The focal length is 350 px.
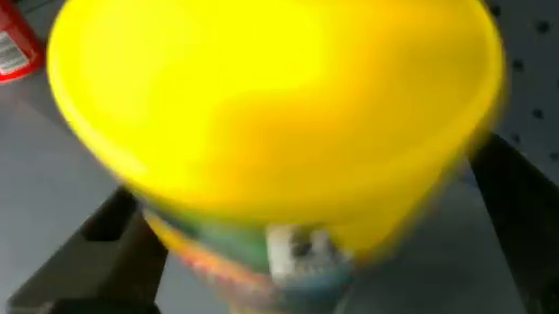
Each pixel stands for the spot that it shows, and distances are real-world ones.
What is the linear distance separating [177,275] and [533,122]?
25.7 cm

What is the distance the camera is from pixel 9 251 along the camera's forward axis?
0.256 m

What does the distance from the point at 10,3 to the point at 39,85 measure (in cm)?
7.1

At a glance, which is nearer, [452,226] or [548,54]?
[548,54]

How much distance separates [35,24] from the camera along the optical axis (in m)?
0.399

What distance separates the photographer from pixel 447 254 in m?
0.244

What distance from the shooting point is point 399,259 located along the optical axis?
0.243 m

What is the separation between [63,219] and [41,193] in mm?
32

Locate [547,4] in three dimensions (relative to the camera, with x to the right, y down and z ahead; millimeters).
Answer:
(143, -82, 179)

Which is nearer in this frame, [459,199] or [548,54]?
[548,54]

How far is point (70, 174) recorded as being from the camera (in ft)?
0.960

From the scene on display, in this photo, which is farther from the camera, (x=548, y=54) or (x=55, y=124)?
(x=55, y=124)

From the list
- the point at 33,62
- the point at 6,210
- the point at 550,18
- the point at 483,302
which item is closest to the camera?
the point at 550,18

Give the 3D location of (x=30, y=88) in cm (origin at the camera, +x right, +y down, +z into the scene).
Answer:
(-23.1, -6.4, 34.6)

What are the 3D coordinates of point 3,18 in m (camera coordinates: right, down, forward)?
(-0.233, -0.118, 0.317)

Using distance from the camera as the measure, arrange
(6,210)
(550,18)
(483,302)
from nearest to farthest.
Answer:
(550,18) → (483,302) → (6,210)

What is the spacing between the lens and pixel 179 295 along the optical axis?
23.7cm

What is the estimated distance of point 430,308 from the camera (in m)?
0.225

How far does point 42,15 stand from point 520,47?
46.4 centimetres

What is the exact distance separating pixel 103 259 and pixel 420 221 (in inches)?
9.06

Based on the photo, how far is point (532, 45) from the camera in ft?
0.641

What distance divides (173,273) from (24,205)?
130 mm

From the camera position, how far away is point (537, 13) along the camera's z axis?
0.606 feet
